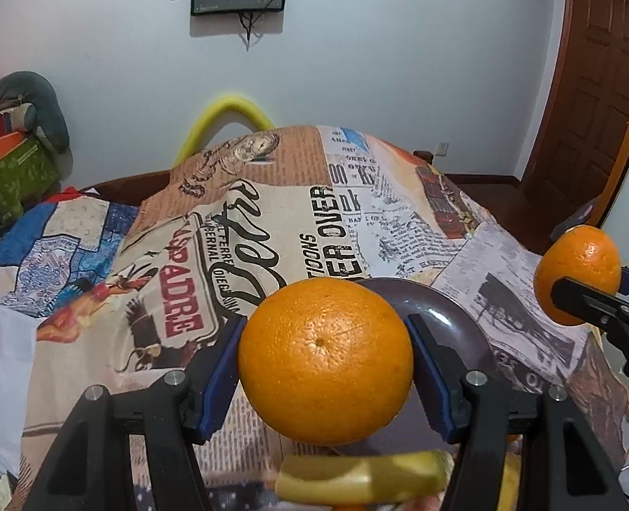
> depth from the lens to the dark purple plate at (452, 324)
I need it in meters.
It's 0.272 meters away.
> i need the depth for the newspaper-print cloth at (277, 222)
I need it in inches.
I'd say 16.9 inches.
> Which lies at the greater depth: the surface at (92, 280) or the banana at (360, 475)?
Farther: the surface at (92, 280)
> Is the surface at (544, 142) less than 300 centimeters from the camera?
Yes.
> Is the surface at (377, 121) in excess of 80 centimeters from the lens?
Yes.
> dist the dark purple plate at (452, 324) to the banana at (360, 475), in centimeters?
~18.2 centimeters
